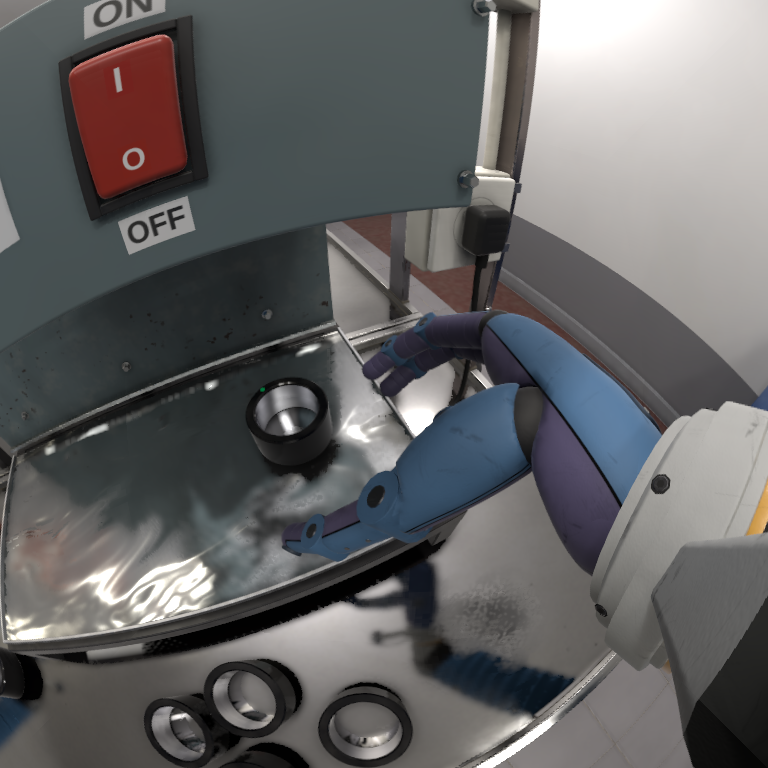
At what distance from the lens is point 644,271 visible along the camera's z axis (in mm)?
1184

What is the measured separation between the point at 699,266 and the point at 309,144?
1694 mm

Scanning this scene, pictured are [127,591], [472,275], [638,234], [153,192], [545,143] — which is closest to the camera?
[153,192]

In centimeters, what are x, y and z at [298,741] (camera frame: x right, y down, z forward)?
(-6.9, 28.8, 14.5)

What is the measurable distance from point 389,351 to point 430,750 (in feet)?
1.053

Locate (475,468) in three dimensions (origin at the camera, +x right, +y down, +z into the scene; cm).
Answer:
(2.5, 2.3, 8.4)

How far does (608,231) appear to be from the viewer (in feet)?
4.202

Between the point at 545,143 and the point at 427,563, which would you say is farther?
the point at 545,143

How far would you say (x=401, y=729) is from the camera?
145 millimetres

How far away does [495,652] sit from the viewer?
0.670ft

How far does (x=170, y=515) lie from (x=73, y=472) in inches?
5.84

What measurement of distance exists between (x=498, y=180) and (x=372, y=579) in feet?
1.177

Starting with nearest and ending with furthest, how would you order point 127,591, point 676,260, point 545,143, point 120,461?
point 127,591 < point 120,461 < point 676,260 < point 545,143

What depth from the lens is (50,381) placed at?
214mm

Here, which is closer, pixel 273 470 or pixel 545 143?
pixel 273 470

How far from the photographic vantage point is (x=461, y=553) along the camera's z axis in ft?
0.890

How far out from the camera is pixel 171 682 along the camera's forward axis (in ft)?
0.531

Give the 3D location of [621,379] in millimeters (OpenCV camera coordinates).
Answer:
(1325, -25, 1508)

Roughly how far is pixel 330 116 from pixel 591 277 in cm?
190.4

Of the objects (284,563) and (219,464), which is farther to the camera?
(219,464)

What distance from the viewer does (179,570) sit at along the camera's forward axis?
7.23 inches

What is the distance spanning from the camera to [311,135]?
0.069 m

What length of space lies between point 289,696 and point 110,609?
0.155m
